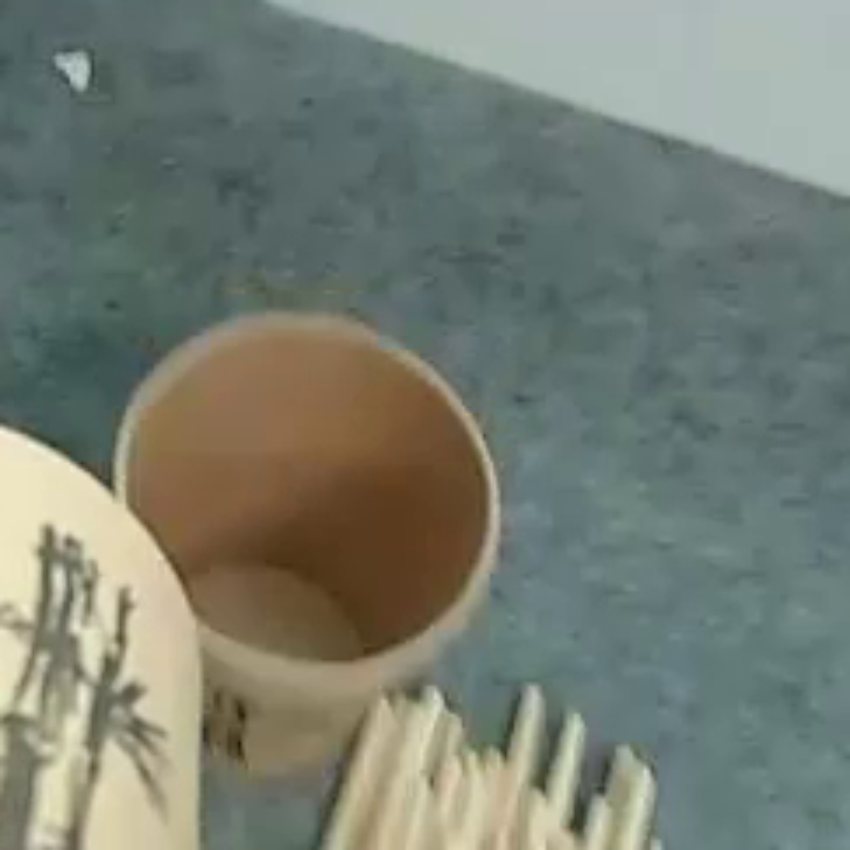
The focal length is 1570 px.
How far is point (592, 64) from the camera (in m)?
0.458
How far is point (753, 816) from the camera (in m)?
0.376
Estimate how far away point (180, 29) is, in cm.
45.3
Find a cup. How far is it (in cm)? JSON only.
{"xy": [309, 470], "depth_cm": 34.4}
